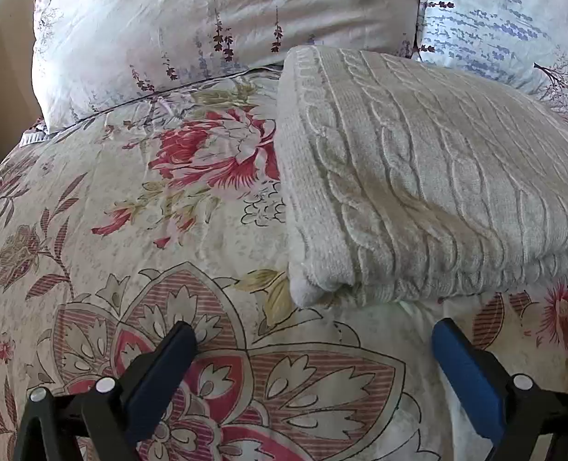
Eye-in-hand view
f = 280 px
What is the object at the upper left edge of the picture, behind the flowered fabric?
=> It is a light-coloured pillow with a printed pattern.
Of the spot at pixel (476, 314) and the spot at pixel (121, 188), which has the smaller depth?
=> the spot at pixel (476, 314)
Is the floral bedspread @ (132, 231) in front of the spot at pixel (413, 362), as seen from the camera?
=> no
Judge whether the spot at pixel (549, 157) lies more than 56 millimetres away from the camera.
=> yes
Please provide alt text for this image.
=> A robot gripper is positioned before a folded cream cable-knit textile lying on a floral-patterned bed cover with pillows behind it.
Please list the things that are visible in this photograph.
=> A folded cable-knit item, a floral bedspread, patterned pillows and the tips of a gripper are visible.
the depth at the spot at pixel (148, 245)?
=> about 149 millimetres
